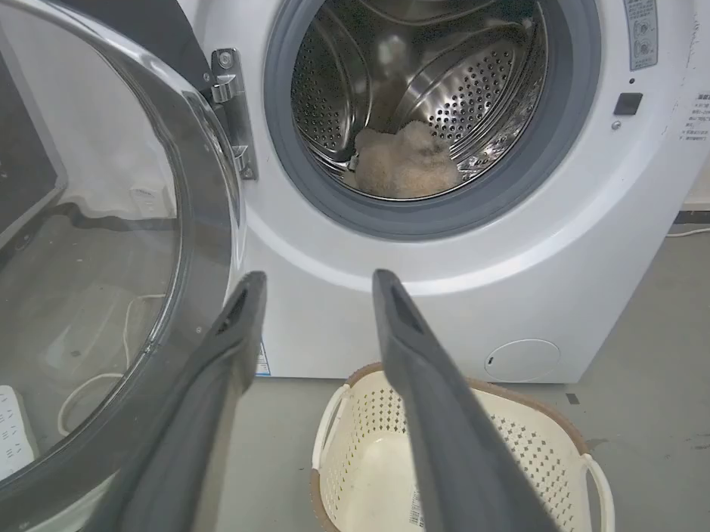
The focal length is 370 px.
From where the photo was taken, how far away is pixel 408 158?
599 mm

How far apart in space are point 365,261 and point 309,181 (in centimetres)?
13.8

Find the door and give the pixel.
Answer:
(17,260)

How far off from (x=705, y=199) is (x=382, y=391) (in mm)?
1115

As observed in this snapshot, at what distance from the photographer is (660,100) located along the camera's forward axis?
38.1cm

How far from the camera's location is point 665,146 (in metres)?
0.395

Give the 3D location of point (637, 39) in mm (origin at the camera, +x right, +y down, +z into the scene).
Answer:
(267, -214, 351)

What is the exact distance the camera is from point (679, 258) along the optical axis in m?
0.965

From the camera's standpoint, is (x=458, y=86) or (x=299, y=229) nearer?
(x=299, y=229)

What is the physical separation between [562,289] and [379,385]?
0.284 metres

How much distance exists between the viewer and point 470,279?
52.1cm

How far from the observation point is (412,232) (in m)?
0.491

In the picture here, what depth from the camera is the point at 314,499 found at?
1.276ft

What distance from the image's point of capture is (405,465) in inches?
22.24

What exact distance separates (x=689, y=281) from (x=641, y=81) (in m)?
0.755

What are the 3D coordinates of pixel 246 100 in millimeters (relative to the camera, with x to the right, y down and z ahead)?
(-117, -179, 386)

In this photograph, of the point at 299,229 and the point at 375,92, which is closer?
the point at 299,229

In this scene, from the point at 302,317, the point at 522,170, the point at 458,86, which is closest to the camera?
the point at 522,170
